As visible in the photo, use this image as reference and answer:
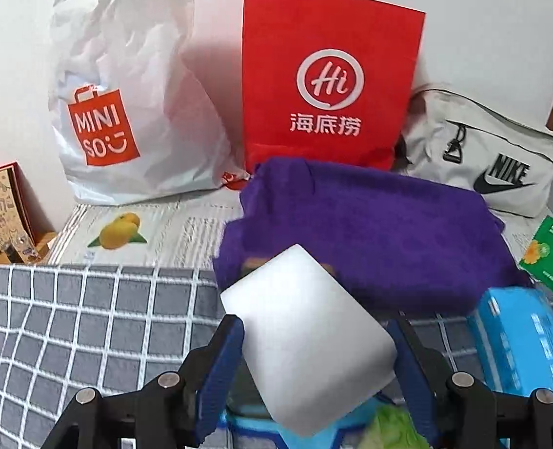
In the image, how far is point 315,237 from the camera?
349 millimetres

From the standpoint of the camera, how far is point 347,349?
0.09m

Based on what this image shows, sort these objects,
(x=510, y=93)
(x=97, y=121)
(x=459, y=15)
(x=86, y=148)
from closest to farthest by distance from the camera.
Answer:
1. (x=97, y=121)
2. (x=86, y=148)
3. (x=459, y=15)
4. (x=510, y=93)

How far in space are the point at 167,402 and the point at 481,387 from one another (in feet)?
0.28

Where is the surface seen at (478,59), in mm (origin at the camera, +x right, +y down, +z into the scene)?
(374, -334, 417)

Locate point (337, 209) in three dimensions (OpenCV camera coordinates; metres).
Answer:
(0.081, -0.020, 0.391)

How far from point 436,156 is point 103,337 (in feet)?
1.62

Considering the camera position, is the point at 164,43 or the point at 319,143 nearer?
the point at 164,43

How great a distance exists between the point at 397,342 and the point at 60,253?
1.336 feet

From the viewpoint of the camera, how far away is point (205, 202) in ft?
1.32

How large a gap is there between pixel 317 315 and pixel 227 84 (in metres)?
0.45

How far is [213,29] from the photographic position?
394 mm

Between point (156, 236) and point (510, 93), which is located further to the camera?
point (510, 93)

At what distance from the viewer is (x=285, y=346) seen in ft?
0.35

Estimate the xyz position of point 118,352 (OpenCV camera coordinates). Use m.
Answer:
(-0.153, 0.115, 0.236)

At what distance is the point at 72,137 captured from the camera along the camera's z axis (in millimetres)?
305

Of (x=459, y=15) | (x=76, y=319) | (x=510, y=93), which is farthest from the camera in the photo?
(x=510, y=93)

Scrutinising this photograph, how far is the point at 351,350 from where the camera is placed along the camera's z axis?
92mm

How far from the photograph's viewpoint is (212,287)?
0.28m

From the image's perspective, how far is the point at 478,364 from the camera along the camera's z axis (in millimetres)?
227

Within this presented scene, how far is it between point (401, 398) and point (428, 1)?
57.8 cm

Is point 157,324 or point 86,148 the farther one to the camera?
point 86,148

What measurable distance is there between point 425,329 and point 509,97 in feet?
1.84
